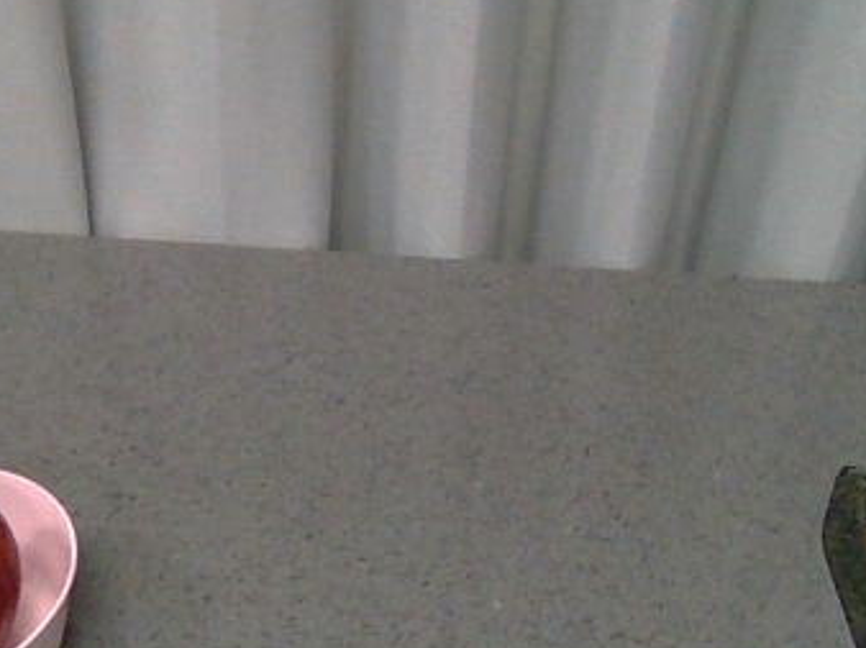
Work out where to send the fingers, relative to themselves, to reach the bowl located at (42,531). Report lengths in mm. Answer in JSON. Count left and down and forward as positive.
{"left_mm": 120, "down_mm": 247, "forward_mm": 242}
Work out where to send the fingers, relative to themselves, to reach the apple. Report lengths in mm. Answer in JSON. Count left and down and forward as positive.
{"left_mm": 125, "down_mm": 239, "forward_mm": 209}
